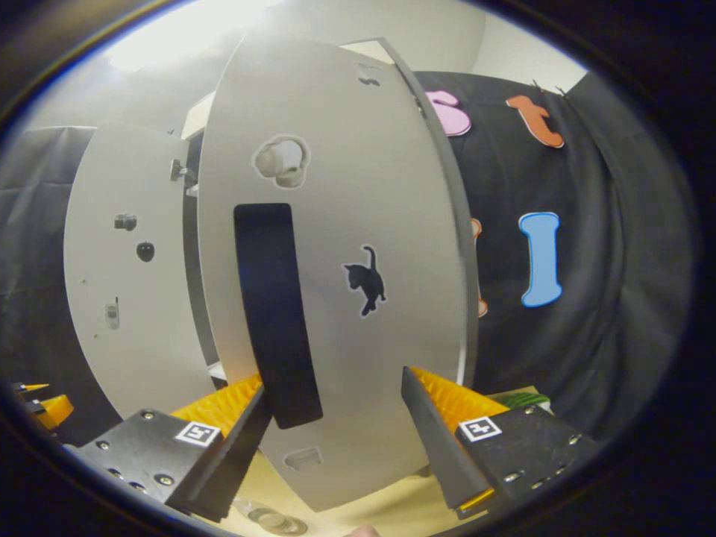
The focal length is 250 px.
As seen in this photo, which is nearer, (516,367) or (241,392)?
(241,392)

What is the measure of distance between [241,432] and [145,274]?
1.254 ft

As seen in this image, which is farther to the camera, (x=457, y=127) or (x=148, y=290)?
(x=457, y=127)

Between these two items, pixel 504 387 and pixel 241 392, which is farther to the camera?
pixel 504 387

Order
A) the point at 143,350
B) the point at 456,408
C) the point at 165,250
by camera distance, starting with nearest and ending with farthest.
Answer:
the point at 456,408 < the point at 143,350 < the point at 165,250

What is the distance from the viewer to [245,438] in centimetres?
6.9

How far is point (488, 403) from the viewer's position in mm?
86

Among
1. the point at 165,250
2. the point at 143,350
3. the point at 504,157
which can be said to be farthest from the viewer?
the point at 504,157

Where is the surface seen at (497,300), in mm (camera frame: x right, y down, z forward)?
(377, 92, 557)

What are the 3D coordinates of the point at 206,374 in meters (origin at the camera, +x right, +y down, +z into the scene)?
(-0.309, 0.250, 0.374)

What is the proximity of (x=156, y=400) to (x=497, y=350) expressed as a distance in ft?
2.67

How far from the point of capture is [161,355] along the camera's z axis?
0.28m

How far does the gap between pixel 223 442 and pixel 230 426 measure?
0.01 meters

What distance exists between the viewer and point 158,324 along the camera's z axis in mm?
295

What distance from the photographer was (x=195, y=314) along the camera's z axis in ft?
1.30

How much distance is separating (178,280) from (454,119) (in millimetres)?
852

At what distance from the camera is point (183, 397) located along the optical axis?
29.9cm

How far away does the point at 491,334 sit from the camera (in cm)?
56.6

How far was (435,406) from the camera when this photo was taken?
0.09 metres

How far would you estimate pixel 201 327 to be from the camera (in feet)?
1.32

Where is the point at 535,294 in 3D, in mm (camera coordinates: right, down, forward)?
(494, 75, 525)

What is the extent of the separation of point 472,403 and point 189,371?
47.9 cm

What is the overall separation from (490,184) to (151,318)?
0.83 metres
